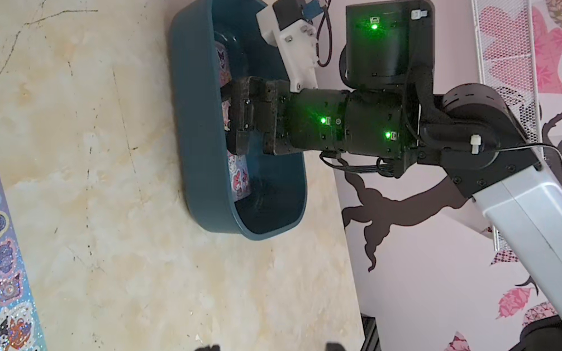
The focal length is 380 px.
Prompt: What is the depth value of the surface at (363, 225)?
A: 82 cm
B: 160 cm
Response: A: 82 cm

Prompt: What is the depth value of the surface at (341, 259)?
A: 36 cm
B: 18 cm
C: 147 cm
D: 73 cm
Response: D: 73 cm

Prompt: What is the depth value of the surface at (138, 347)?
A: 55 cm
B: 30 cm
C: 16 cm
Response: B: 30 cm

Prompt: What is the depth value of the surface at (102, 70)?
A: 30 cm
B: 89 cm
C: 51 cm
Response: A: 30 cm

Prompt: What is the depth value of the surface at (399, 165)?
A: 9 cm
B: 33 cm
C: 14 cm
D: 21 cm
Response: B: 33 cm

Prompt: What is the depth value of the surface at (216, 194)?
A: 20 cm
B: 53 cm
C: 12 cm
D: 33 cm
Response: D: 33 cm

